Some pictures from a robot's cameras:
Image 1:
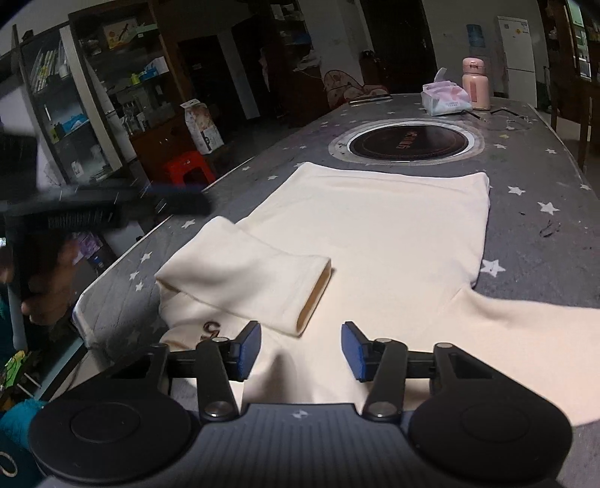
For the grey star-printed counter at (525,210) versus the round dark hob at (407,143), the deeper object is the round dark hob.
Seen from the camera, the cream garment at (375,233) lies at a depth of 26.6 cm.
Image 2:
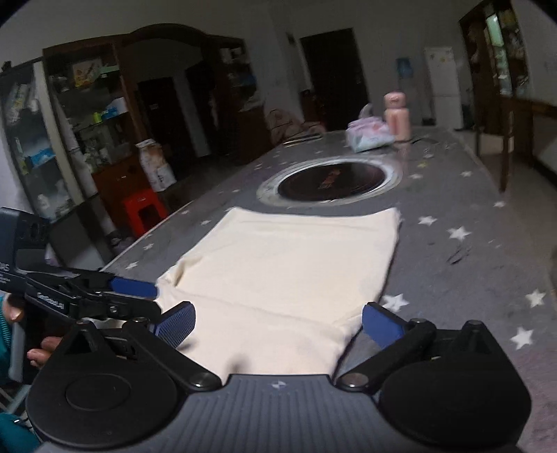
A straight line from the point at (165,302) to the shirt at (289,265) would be 14.9 cm long.
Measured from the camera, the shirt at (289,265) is 29.7 cm away.
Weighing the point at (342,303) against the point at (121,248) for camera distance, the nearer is the point at (342,303).
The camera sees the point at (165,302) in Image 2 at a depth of 26.7 cm.
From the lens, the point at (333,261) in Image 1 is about 25.2 cm away.
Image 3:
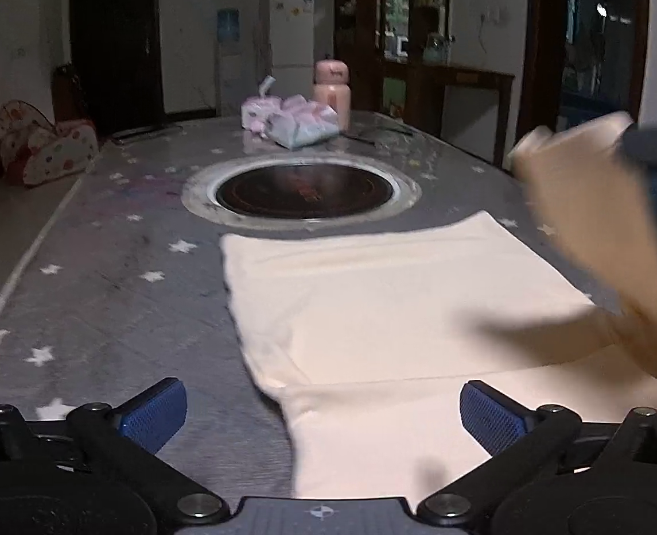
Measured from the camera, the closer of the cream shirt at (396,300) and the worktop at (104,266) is the cream shirt.
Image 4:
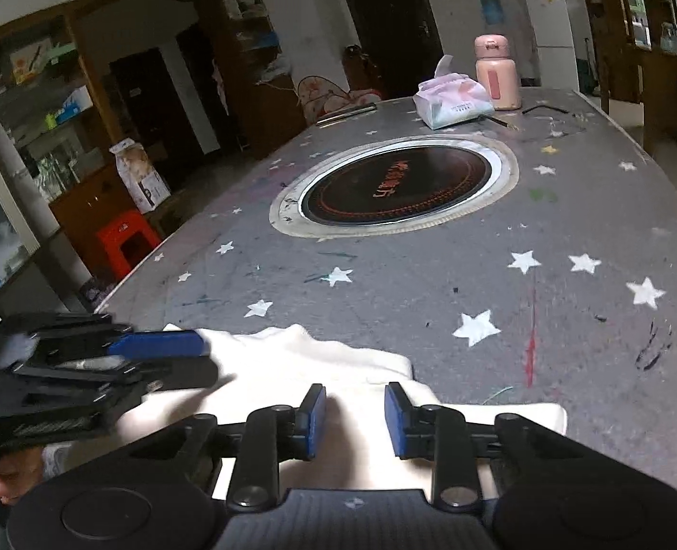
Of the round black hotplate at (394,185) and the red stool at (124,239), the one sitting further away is the red stool.
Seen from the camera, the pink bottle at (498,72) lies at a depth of 52.4 cm.
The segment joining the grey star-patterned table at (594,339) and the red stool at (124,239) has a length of 207.2 cm.
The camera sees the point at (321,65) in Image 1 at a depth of 352.2 cm.
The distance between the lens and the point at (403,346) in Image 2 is 6.9 cm.
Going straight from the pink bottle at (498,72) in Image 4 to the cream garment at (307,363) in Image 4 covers 62.2 cm.
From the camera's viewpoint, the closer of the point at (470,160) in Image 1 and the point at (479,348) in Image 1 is the point at (479,348) in Image 1.
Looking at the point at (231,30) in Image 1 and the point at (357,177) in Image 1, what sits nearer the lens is the point at (357,177) in Image 1.
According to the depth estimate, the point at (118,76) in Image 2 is 180.2 cm from the camera.
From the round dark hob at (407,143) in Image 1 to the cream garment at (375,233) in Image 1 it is 31.0 cm.
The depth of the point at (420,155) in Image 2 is 53.8 cm.
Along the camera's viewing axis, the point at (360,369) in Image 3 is 25.2 cm out.
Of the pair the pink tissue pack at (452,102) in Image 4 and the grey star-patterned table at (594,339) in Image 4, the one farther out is the pink tissue pack.
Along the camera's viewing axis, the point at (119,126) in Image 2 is 203.6 cm out.
